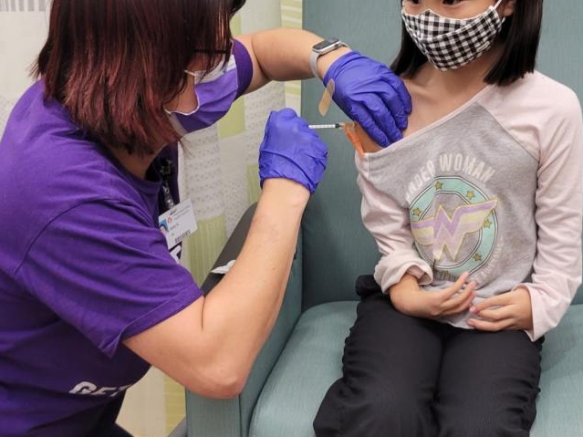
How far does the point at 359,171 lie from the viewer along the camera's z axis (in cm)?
139

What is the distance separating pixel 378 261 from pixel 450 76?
355 mm

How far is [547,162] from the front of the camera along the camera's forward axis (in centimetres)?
126

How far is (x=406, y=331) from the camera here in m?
1.26

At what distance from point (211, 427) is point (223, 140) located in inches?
28.1

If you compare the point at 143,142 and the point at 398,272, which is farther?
the point at 398,272

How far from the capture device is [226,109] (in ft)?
3.76

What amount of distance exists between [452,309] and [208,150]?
24.8 inches

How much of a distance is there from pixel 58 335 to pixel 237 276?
0.21 meters

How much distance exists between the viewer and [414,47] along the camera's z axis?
1.35 metres

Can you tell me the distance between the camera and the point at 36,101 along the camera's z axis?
1044 millimetres

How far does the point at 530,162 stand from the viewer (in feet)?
4.16

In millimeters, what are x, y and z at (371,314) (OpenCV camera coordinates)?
(118, 140, 1330)

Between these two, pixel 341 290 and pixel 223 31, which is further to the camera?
pixel 341 290

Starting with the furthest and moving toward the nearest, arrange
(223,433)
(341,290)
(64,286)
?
(341,290), (223,433), (64,286)

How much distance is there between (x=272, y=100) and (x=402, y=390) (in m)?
0.86

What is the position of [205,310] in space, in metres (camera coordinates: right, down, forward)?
(-0.09, 0.10, 1.02)

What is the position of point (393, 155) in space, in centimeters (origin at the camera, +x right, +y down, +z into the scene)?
(15, -9, 133)

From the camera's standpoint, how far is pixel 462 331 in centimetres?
129

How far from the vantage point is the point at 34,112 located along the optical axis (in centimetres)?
102

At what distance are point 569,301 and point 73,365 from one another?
0.67m

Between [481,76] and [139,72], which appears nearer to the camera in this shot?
[139,72]

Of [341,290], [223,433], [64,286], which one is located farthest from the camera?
[341,290]
